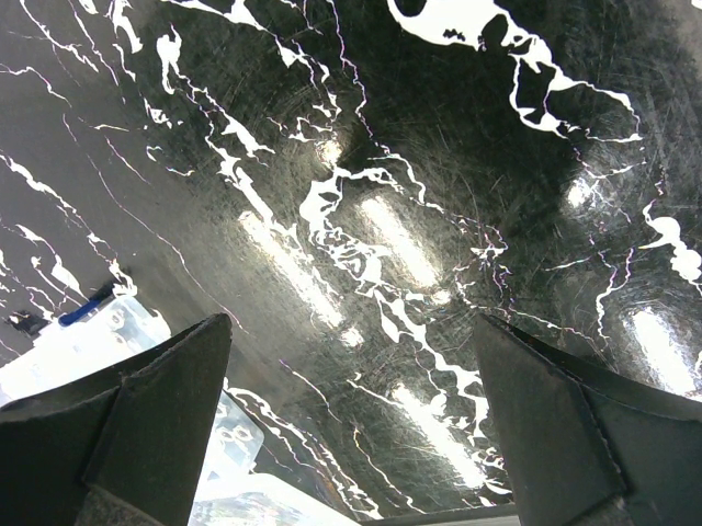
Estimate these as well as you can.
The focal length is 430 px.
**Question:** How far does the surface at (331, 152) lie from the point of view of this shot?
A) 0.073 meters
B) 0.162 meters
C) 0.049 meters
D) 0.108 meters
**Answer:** B

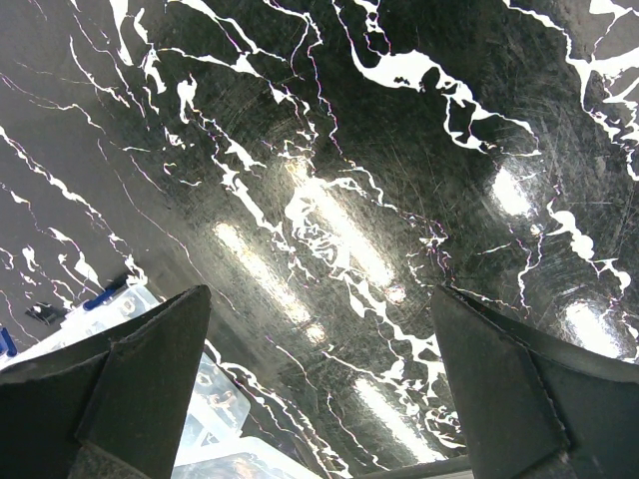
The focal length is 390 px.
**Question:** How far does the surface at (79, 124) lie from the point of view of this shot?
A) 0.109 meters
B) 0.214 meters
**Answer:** B

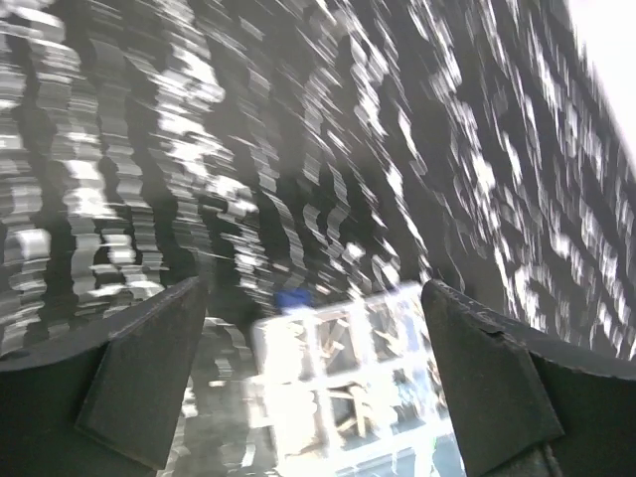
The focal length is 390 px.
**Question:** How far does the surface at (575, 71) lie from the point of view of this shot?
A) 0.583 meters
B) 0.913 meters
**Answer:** A

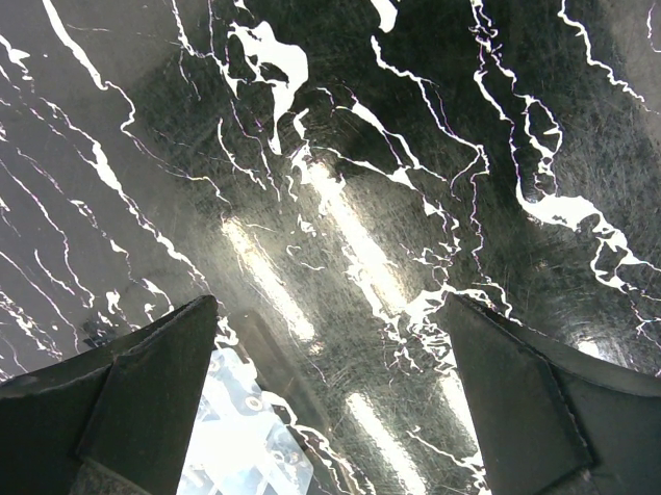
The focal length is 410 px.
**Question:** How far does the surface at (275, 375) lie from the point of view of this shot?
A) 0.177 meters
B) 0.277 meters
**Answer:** B

